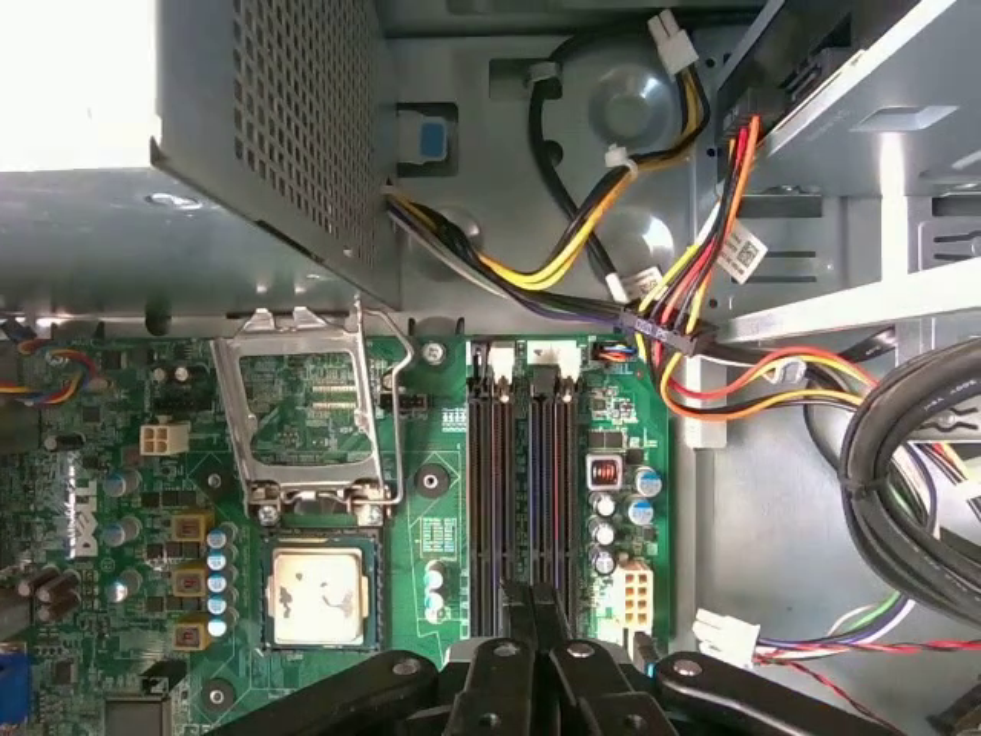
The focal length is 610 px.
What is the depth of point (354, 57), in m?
0.155
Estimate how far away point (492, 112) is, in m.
0.214
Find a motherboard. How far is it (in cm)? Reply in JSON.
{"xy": [446, 529], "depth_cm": 20.6}
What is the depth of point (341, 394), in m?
0.207
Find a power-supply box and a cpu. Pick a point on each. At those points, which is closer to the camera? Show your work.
Power-supply box: at (262, 138), depth ≈ 9.5 cm
Cpu: at (324, 595), depth ≈ 20.0 cm
Depths: 9.5 < 20.0
Closer: power-supply box
